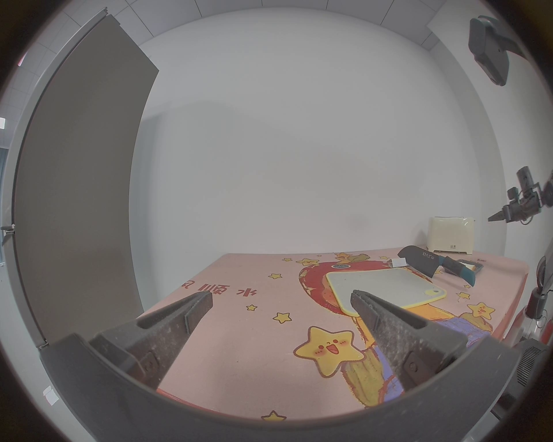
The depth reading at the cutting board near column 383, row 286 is 287 millimetres.
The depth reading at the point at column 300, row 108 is 617 millimetres.
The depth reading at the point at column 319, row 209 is 634 millimetres.
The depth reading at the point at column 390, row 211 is 630 millimetres.
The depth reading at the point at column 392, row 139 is 619 millimetres.
